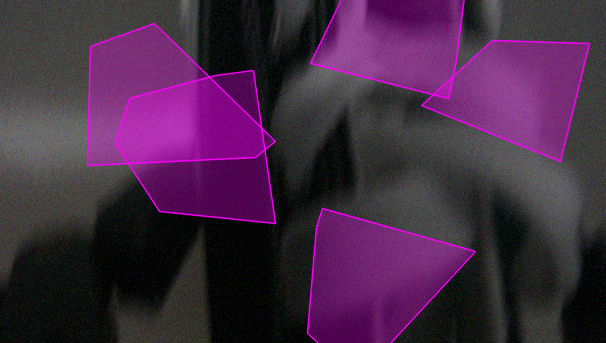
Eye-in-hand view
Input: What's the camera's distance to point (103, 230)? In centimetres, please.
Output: Around 7.1 centimeters.
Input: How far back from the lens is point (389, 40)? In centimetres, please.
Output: Around 6.8 centimeters.
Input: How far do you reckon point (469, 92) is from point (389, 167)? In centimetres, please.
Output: Around 2.3 centimeters.
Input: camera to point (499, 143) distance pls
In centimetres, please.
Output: Around 5.6 centimeters.
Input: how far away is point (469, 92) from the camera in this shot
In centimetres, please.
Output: Around 6.3 centimeters.
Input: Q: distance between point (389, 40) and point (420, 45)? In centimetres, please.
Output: Around 0.7 centimeters.
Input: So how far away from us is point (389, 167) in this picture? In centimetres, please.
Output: Around 6.1 centimeters.
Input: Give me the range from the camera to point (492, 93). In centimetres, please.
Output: Around 6.2 centimeters.
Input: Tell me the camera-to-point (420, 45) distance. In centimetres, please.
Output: Around 6.6 centimeters.
